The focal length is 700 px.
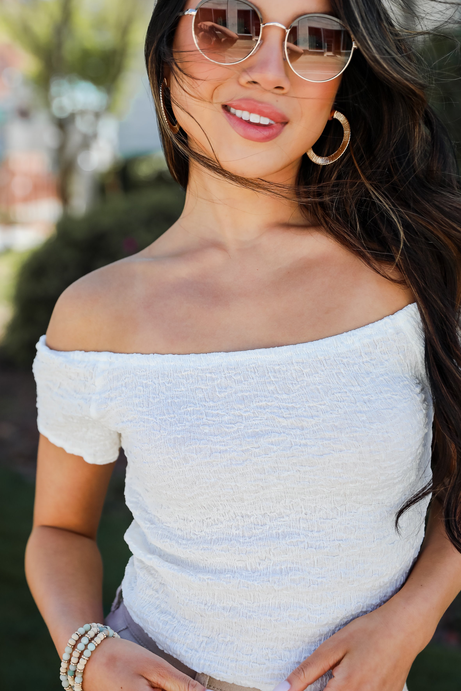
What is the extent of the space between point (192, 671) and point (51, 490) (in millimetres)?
503

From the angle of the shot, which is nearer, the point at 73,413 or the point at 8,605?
the point at 73,413

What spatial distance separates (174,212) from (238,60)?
506 cm

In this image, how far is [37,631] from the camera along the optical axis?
3653 millimetres

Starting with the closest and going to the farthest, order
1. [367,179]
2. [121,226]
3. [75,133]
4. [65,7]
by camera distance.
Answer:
[367,179], [121,226], [65,7], [75,133]

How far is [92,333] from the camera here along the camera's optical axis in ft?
4.84

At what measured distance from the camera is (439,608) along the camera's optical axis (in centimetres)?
134

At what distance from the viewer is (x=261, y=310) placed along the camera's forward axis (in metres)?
1.44

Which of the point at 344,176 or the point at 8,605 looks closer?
the point at 344,176

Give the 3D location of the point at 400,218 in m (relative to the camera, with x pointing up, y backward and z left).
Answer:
(0.28, -1.53, -0.37)

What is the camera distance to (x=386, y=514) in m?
1.36

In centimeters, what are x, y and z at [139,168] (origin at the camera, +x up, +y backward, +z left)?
(323, -1262, 166)

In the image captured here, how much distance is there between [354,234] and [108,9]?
14.4m

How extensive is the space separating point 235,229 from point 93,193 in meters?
16.6

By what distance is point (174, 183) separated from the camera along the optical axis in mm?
9113

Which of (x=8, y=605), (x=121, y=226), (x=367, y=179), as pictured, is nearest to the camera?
(x=367, y=179)

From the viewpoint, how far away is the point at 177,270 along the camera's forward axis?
5.07 feet

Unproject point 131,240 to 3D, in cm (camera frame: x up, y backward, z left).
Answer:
(86, -572, 81)

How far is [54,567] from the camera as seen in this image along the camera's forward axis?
61.5 inches

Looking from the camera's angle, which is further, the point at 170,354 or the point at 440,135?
the point at 440,135

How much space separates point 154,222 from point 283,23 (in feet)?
17.1

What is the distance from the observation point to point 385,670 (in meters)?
1.25

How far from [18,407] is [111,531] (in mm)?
2766
